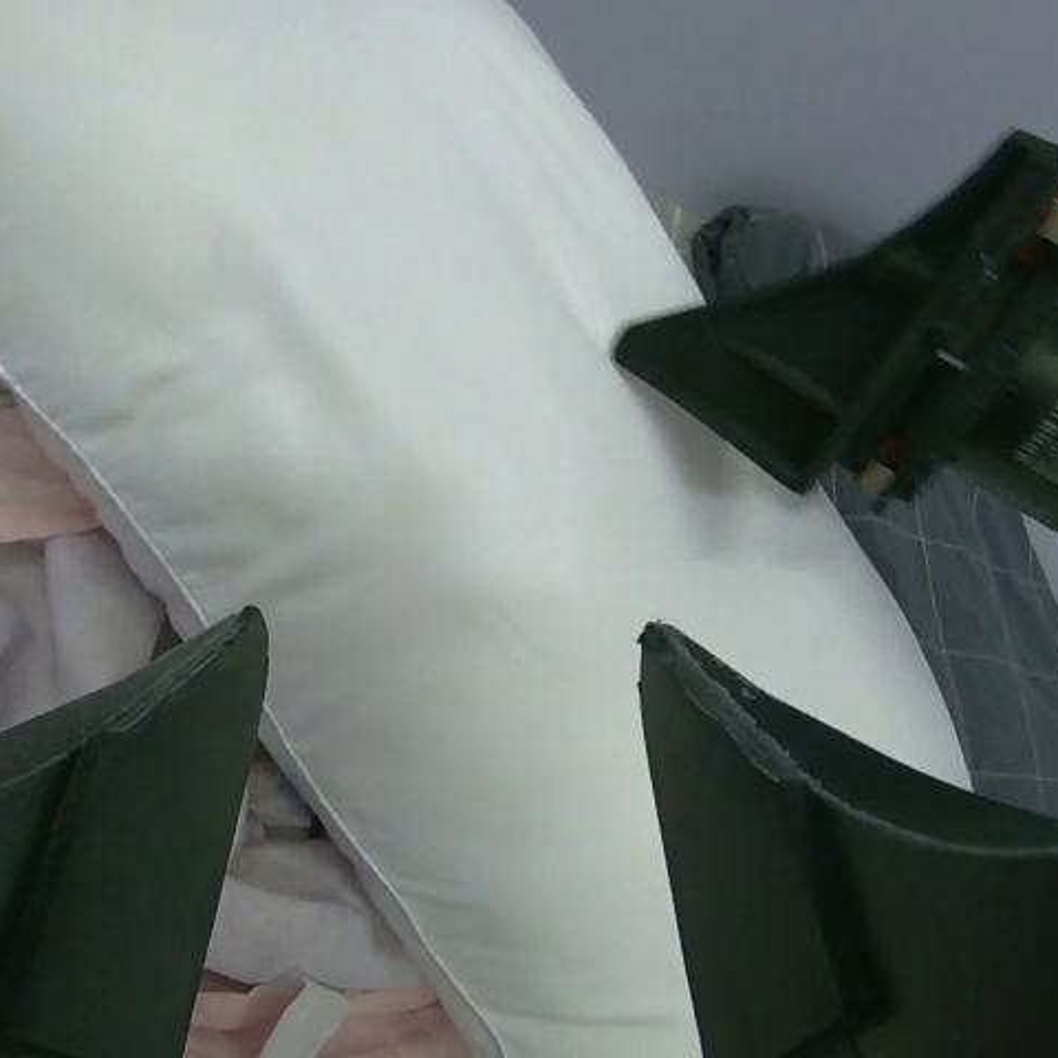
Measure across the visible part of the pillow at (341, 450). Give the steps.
True size ≈ 21.3 cm
Opposite edges: (159, 593), (650, 209)
Apparent size = √((650 - 159)² + (593 - 209)²) = 623 px
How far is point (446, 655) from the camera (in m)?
0.252
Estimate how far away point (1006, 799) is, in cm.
61.1
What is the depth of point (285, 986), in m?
0.286
